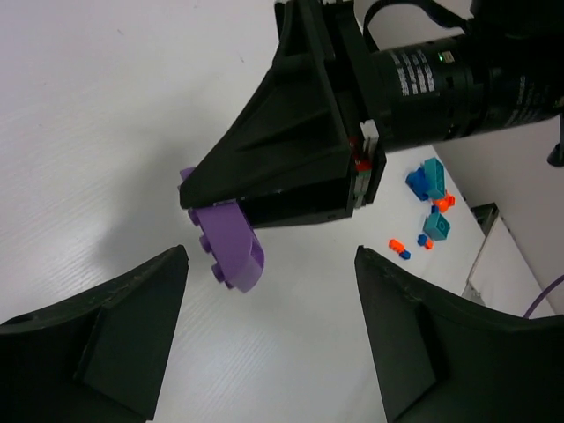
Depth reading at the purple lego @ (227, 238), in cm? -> 15.8
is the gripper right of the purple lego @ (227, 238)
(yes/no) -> Yes.
